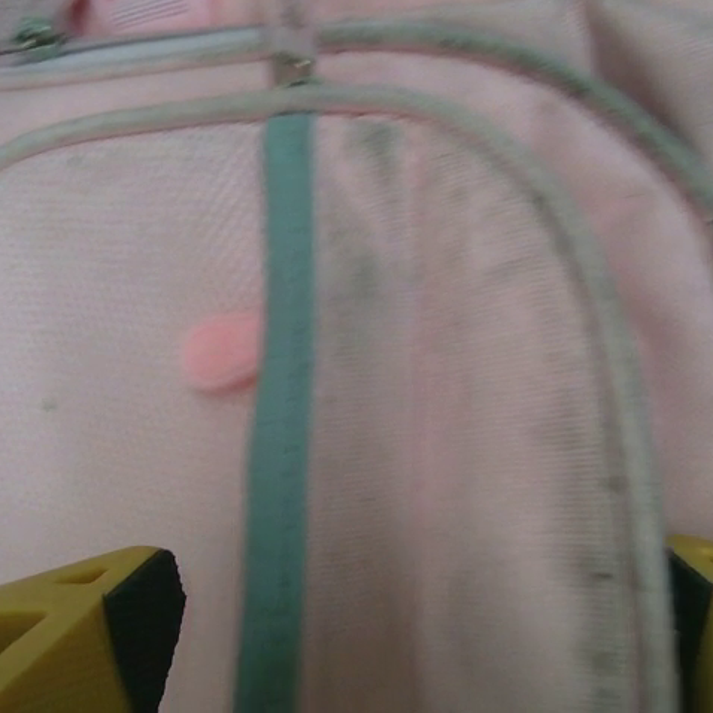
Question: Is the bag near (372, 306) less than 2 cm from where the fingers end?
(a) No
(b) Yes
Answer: (a)

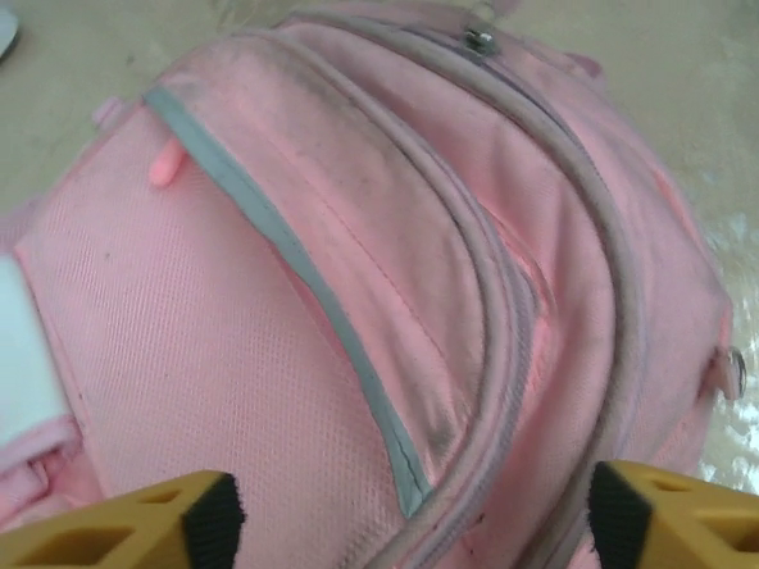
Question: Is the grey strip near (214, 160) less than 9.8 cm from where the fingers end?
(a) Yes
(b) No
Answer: (b)

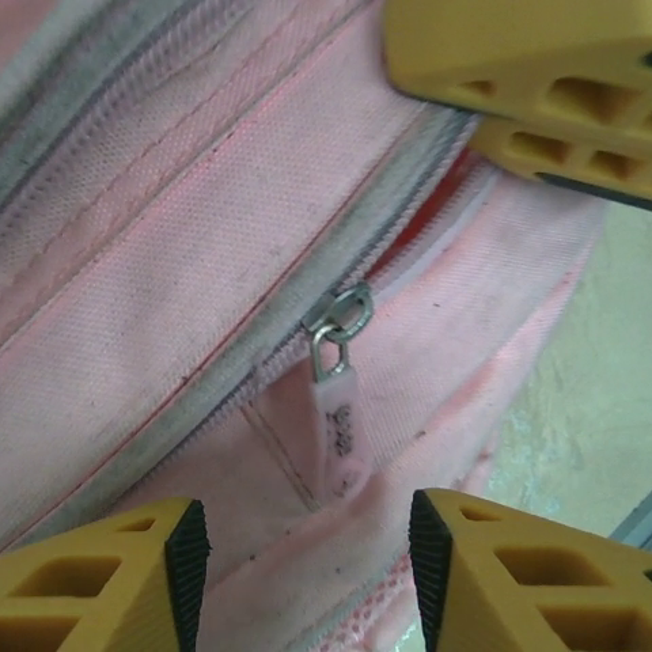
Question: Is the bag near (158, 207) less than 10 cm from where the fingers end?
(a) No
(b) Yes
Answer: (b)

